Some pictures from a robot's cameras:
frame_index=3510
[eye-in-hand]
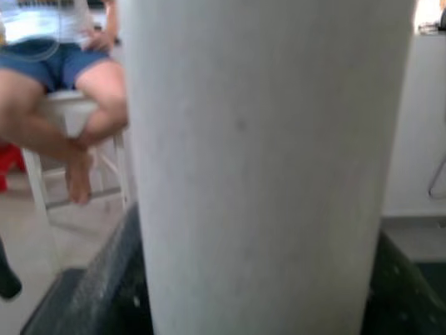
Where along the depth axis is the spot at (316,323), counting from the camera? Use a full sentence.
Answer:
From where the picture was taken, the spot at (316,323) is about 5.8 cm away.
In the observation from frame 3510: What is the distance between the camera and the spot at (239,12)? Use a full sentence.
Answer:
The photo places the spot at (239,12) at a depth of 4.4 cm.
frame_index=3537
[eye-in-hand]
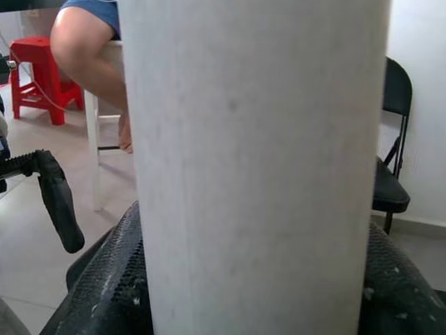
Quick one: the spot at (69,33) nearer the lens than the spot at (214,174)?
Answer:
no
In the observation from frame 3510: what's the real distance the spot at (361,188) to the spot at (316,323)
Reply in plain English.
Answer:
Straight-line distance, the spot at (361,188) to the spot at (316,323): 2.4 cm.
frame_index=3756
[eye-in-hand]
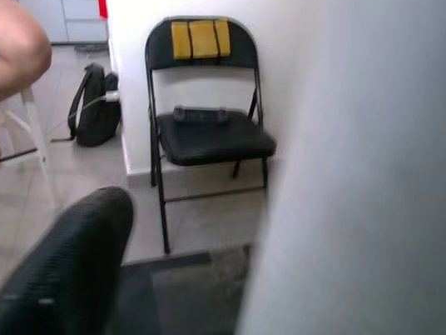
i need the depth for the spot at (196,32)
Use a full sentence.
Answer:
The spot at (196,32) appears at a camera distance of 111.0 cm.
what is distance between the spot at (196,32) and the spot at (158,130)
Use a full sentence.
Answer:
Taking depth into account, the spot at (196,32) and the spot at (158,130) are 35.4 cm apart.
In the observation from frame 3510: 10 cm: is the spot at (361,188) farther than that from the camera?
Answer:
no
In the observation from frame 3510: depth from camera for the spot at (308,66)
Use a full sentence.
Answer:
Along the camera's viewing axis, the spot at (308,66) is 4.6 cm out.
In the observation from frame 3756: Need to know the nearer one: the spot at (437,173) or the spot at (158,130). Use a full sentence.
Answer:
In the comparison between the spot at (437,173) and the spot at (158,130), the closer to the camera is the spot at (437,173).
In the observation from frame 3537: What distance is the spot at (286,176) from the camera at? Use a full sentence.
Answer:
The estimated depth of the spot at (286,176) from the camera is 5.3 cm.
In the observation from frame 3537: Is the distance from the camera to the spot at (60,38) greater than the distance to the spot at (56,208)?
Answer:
yes
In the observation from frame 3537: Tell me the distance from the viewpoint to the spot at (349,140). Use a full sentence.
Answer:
The scene depth at the spot at (349,140) is 5.4 cm.
